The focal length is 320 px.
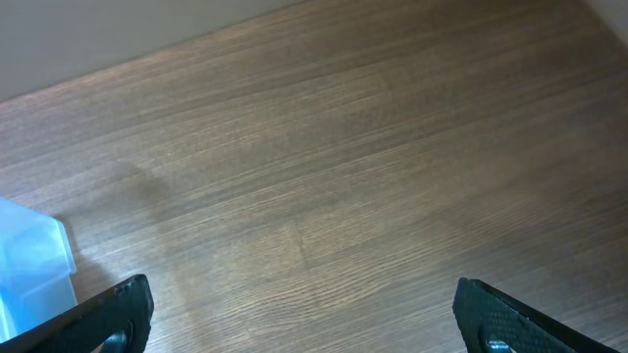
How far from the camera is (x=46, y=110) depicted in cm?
40.6

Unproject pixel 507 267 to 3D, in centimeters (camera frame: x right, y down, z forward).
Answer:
(20.2, 9.5, 32.5)

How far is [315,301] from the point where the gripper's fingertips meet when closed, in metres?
0.243

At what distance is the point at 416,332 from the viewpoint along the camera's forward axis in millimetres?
307

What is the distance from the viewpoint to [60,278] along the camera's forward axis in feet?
1.004

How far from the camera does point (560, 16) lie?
0.435 meters

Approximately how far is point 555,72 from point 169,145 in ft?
1.624

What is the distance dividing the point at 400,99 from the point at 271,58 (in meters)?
0.178

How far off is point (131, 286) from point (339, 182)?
289 millimetres

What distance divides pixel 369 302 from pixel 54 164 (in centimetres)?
39.9

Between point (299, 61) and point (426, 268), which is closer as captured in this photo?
point (426, 268)

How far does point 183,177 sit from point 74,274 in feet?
0.486

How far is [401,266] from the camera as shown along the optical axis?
32.8 centimetres

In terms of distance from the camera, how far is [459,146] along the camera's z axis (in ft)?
1.221

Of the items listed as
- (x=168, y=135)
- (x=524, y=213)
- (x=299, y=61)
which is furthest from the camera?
(x=299, y=61)

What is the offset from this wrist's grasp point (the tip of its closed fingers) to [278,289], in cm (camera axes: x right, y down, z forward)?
(-3.3, 8.2, 23.0)

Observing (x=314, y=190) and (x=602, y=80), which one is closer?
(x=314, y=190)

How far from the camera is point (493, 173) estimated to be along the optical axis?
1.180 ft

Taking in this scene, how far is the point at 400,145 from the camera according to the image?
1.230 ft

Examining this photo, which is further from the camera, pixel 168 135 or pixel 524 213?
pixel 168 135

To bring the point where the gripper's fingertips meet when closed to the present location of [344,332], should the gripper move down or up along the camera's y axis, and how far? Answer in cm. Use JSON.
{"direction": "down", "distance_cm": 11.9}

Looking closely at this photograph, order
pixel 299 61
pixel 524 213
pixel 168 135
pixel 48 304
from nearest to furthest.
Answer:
pixel 48 304
pixel 524 213
pixel 168 135
pixel 299 61

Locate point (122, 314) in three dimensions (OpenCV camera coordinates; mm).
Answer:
(-47, 35, 79)

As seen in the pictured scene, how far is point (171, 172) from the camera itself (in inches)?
14.64

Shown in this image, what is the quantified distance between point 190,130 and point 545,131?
16.79 inches

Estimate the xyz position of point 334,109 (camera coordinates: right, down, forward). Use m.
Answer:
(0.028, -0.081, 0.393)

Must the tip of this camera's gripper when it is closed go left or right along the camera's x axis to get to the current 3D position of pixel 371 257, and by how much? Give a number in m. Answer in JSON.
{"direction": "right", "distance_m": 0.063}
